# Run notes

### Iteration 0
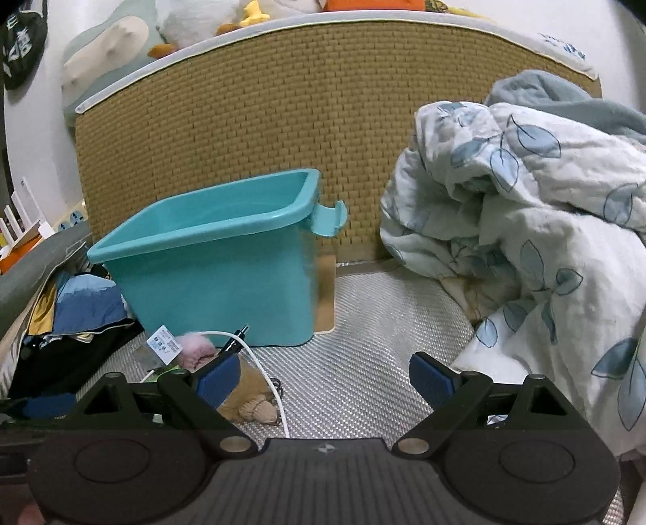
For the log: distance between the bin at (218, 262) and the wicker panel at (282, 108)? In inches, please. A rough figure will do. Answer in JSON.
{"answer_in": 12}


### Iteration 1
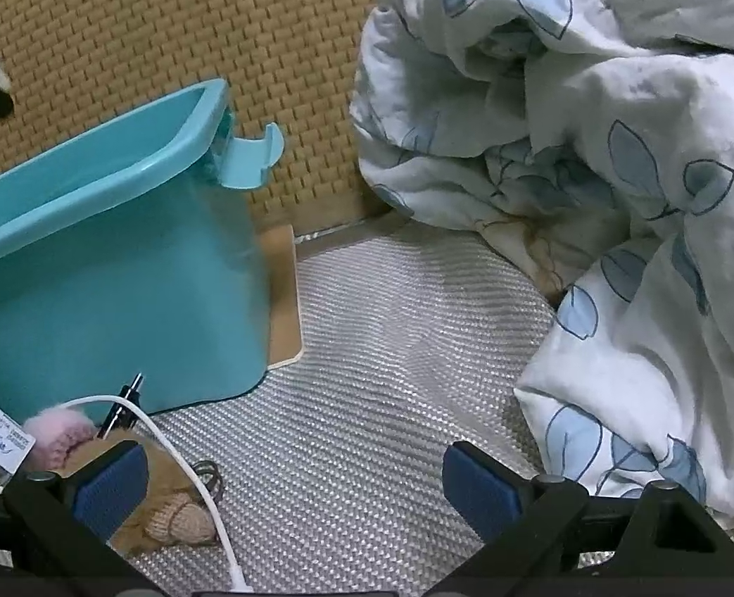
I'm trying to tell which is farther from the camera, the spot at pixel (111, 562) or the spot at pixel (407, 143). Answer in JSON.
{"answer": "spot at pixel (407, 143)"}

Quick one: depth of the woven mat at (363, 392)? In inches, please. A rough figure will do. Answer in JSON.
{"answer_in": 11}

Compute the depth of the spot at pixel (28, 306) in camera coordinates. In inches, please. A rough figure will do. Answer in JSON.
{"answer_in": 9}

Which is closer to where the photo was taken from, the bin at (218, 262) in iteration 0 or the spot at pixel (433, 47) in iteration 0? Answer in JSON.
{"answer": "bin at (218, 262) in iteration 0"}


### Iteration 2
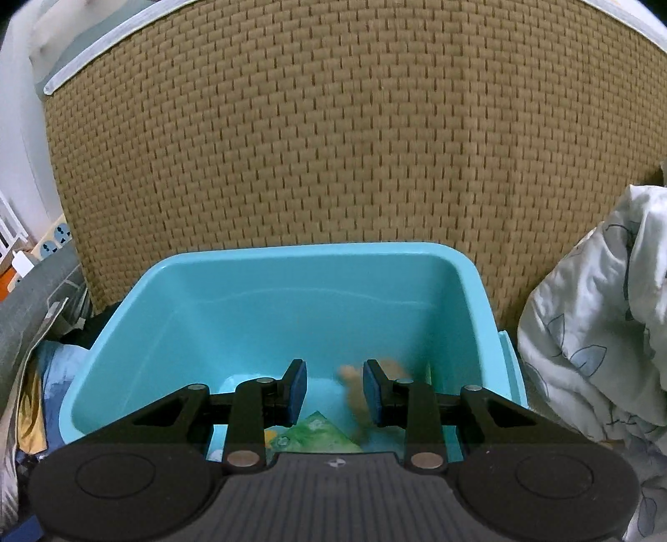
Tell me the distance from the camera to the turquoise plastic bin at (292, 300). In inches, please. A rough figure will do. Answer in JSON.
{"answer_in": 10}

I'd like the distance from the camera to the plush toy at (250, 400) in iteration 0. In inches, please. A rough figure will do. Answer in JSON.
{"answer_in": 9}

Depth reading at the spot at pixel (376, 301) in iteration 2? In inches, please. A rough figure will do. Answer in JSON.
{"answer_in": 9}


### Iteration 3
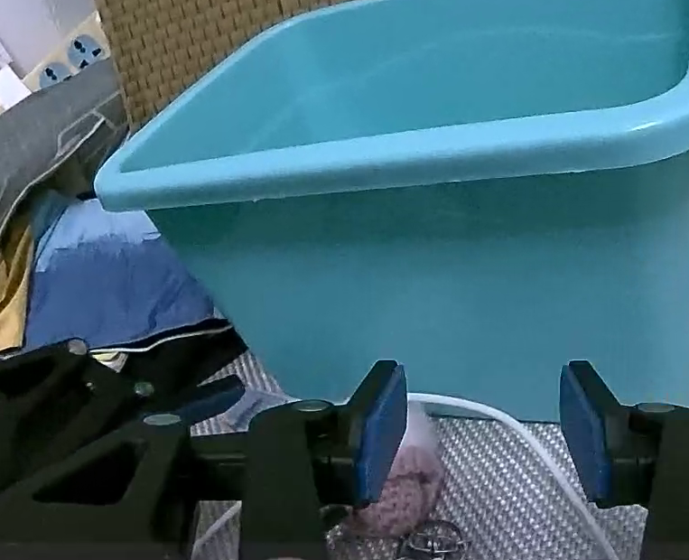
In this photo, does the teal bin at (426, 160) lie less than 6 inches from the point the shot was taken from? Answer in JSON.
{"answer": false}

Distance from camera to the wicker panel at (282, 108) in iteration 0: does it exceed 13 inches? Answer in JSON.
{"answer": true}

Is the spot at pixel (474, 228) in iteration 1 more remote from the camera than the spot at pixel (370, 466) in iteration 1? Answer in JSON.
{"answer": true}


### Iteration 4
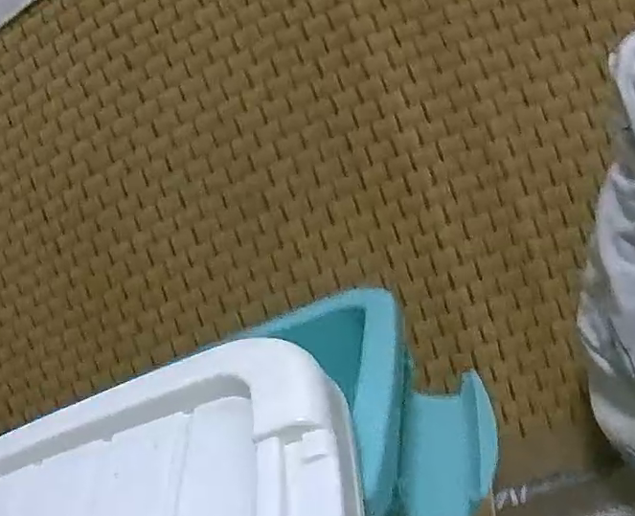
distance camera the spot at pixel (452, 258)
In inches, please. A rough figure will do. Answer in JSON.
{"answer_in": 16}

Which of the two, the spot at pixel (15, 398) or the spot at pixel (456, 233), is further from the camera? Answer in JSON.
{"answer": "spot at pixel (15, 398)"}

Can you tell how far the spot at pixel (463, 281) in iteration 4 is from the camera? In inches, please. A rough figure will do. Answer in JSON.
{"answer_in": 16}

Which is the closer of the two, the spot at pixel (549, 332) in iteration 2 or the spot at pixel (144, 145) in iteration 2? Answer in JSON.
{"answer": "spot at pixel (549, 332) in iteration 2"}

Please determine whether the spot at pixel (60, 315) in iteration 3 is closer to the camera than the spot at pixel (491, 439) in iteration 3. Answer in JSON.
{"answer": false}

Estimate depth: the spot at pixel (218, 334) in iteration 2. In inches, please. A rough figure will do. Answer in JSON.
{"answer_in": 11}

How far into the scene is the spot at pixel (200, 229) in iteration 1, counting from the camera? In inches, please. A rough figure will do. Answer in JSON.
{"answer_in": 10}

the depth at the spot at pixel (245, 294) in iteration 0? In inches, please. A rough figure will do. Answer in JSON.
{"answer_in": 11}

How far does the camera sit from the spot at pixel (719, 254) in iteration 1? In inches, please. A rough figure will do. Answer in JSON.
{"answer_in": 6}

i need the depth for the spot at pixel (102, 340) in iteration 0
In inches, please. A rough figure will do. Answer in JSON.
{"answer_in": 13}

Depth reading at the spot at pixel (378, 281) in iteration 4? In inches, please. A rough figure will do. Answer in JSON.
{"answer_in": 17}

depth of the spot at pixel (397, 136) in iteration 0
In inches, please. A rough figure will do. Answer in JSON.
{"answer_in": 17}

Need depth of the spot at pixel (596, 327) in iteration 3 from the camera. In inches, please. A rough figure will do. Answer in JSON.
{"answer_in": 9}

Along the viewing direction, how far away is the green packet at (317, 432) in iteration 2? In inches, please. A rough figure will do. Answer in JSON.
{"answer_in": 9}

